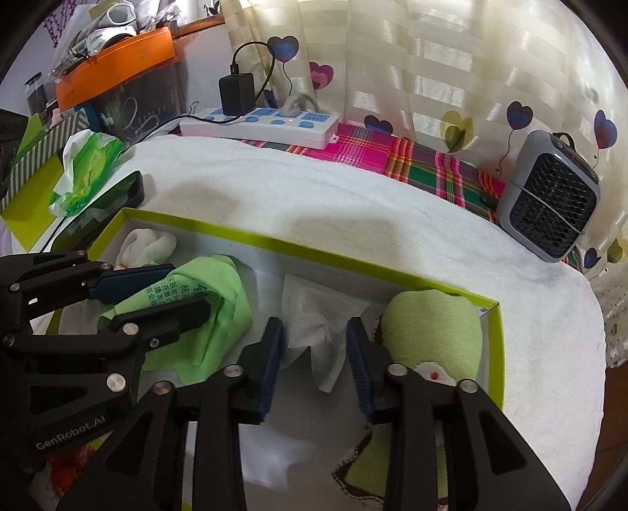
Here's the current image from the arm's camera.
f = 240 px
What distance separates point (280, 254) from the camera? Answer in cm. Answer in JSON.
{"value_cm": 13.7}
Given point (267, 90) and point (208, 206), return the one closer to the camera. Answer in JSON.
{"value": "point (208, 206)"}
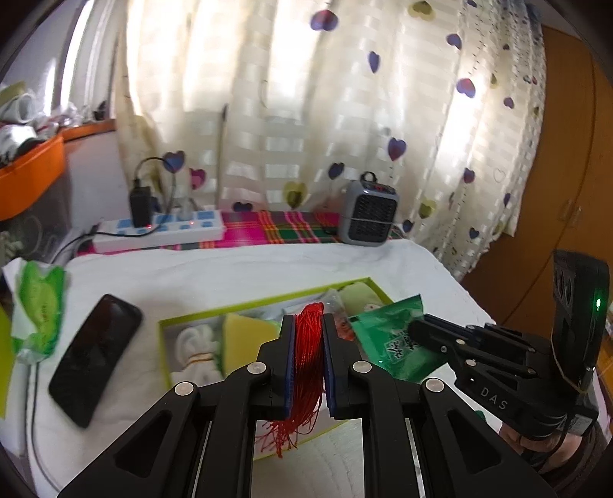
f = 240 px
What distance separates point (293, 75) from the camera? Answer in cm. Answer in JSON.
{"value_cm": 36.4}
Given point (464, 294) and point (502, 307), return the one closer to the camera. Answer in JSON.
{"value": "point (464, 294)"}
